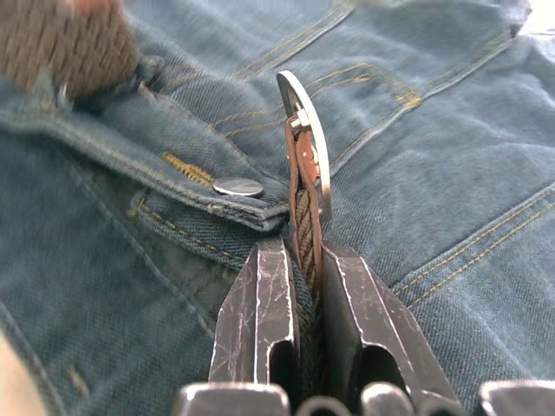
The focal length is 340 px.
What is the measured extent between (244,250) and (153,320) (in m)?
0.032

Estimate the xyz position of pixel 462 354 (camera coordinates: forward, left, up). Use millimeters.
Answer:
(103, -57, -46)

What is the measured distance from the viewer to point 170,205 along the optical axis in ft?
0.353

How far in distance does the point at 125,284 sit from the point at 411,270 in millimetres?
93

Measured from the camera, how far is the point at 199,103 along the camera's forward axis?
0.145 metres

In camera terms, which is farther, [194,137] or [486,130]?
[486,130]

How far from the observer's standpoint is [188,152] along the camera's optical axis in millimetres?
121

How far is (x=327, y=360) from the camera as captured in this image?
74 millimetres

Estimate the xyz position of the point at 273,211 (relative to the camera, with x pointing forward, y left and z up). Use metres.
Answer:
(0.096, 0.001, -0.002)

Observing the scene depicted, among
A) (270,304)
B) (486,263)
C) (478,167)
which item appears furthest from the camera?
(478,167)

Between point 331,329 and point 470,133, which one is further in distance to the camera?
point 470,133

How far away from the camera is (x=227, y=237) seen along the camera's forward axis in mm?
103

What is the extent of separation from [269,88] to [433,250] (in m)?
0.106

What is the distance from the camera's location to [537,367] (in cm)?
11.1

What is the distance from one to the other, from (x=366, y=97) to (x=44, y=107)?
14.2 cm

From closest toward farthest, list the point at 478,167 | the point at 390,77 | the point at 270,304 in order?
the point at 270,304 < the point at 478,167 < the point at 390,77

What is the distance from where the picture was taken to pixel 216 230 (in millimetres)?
104

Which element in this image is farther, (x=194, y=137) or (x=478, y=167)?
(x=478, y=167)

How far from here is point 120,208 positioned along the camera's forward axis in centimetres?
10.9

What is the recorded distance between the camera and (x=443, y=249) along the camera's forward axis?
0.129m

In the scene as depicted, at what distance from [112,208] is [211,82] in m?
0.077

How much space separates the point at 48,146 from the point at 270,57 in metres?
0.122

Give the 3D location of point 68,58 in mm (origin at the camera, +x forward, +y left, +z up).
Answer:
(113, 70, 50)
